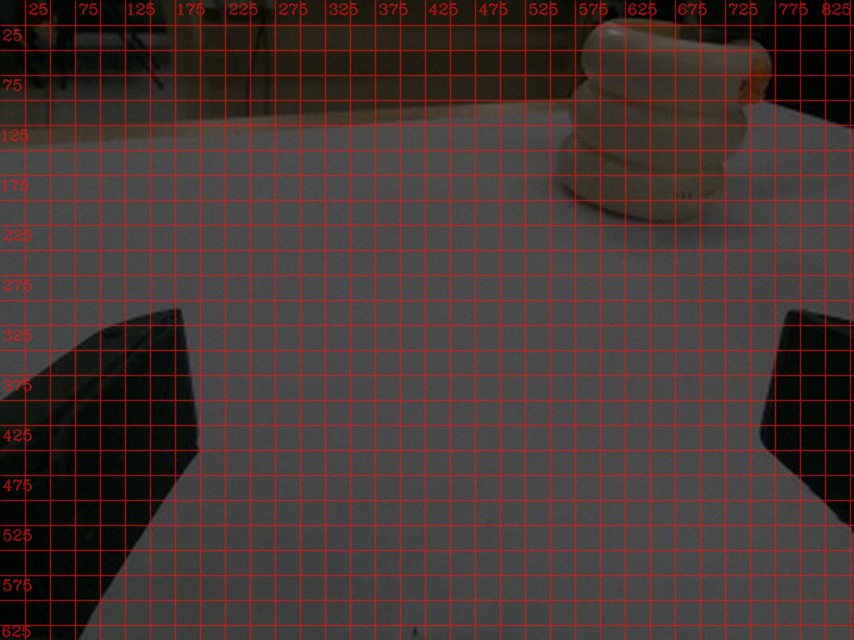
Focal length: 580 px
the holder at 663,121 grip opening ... 0.097 m
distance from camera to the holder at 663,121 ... 0.315 m
